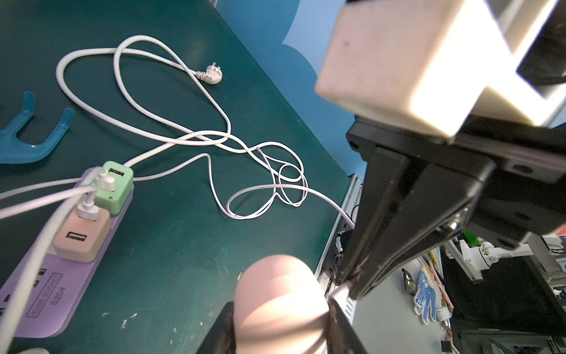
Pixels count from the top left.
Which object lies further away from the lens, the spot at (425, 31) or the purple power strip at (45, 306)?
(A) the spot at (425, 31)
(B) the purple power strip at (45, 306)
B
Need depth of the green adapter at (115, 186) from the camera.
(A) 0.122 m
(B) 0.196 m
B
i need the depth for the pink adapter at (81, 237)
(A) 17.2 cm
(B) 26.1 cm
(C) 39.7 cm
A
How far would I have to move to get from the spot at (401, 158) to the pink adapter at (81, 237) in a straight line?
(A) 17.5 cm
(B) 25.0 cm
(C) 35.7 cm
B
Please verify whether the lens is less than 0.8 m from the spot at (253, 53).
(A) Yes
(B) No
A
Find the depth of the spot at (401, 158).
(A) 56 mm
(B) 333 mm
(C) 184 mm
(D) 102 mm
D
